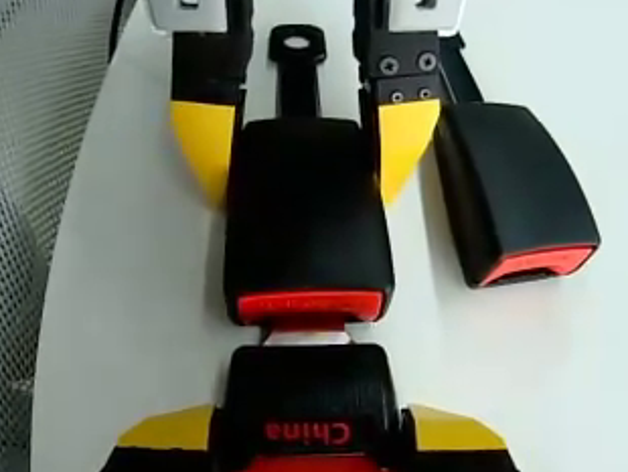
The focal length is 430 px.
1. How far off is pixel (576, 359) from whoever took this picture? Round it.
About 6 in from the camera.
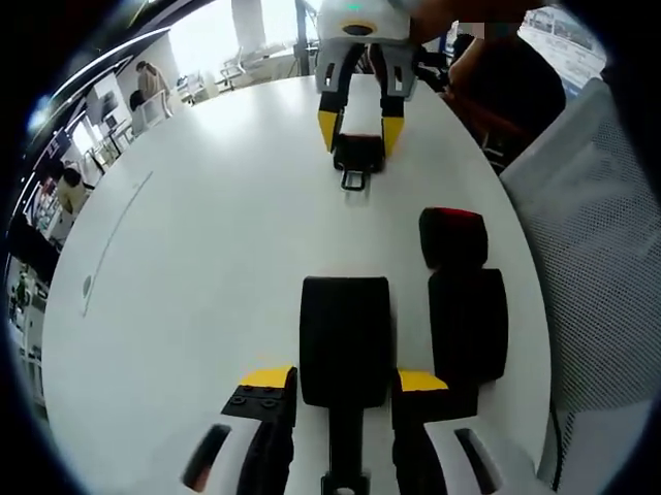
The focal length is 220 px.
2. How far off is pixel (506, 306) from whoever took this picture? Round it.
About 4 in from the camera.
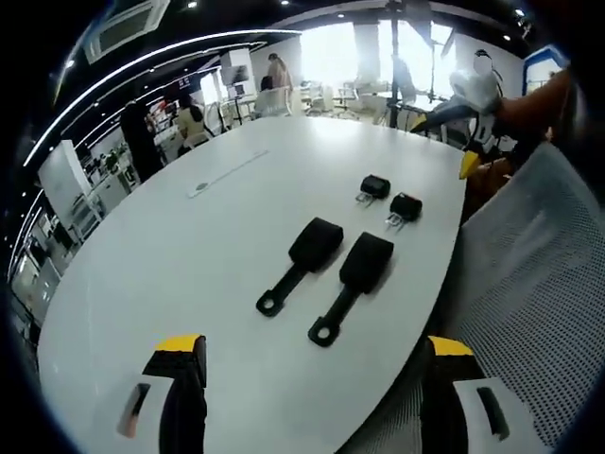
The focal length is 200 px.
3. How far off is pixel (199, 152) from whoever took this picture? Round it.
About 25 in from the camera.
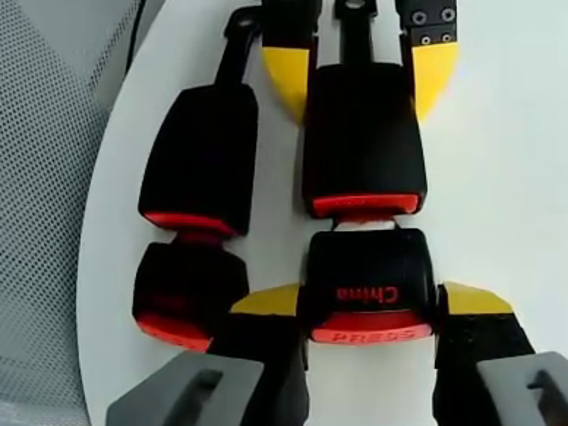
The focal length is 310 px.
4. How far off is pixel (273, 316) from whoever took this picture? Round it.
About 4 in from the camera.
